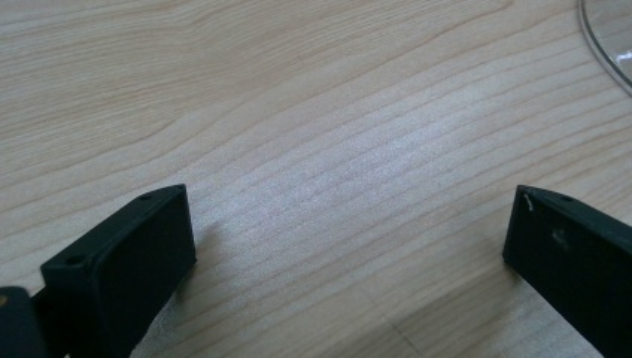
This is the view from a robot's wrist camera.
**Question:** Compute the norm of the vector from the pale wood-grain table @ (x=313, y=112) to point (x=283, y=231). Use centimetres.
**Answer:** 4.7 centimeters

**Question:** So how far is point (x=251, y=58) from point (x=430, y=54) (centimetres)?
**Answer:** 7.4 centimeters

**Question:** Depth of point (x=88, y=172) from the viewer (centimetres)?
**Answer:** 10.9 centimeters

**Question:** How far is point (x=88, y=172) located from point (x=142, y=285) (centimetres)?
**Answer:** 6.6 centimeters

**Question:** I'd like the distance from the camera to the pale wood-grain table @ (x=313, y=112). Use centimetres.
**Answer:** 12.1 centimeters

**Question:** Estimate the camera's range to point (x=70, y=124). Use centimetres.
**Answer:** 11.8 centimeters

